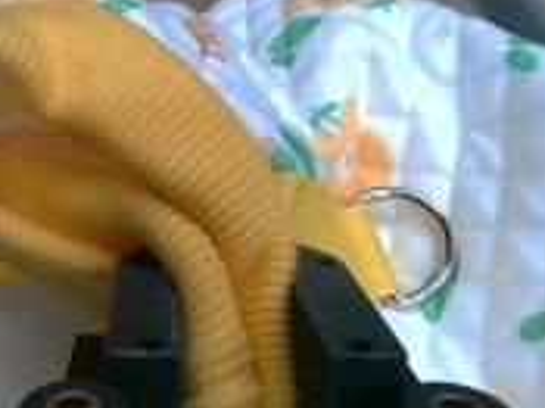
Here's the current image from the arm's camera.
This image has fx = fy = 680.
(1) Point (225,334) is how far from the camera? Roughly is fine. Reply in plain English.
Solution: Relative to the camera, point (225,334) sits at a depth of 0.09 m.
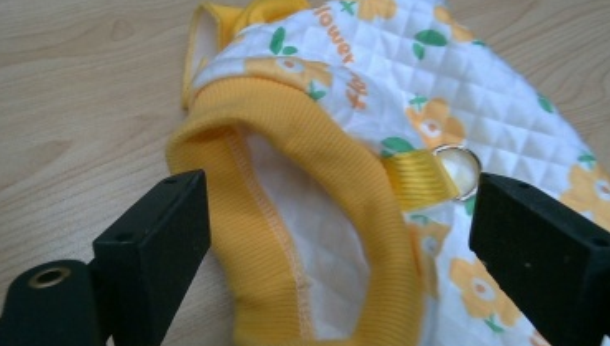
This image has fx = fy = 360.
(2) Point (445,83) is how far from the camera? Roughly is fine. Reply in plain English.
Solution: Relative to the camera, point (445,83) sits at a depth of 0.15 m.
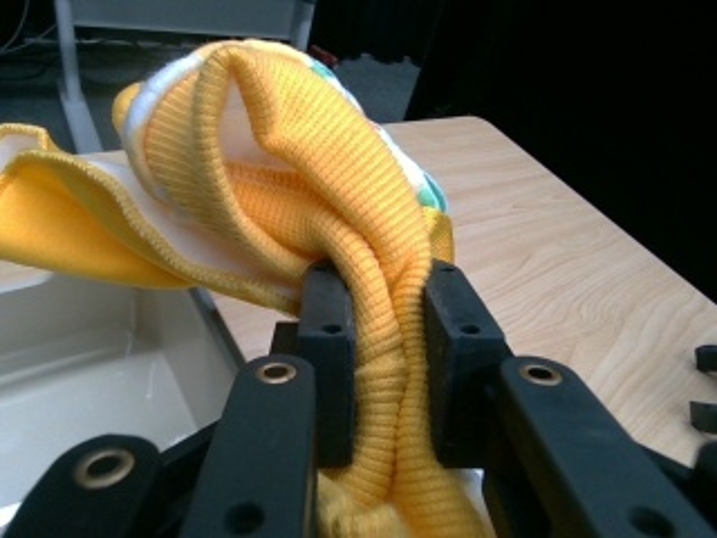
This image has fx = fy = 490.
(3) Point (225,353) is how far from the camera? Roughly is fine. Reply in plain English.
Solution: Relative to the camera, point (225,353) sits at a depth of 0.21 m.
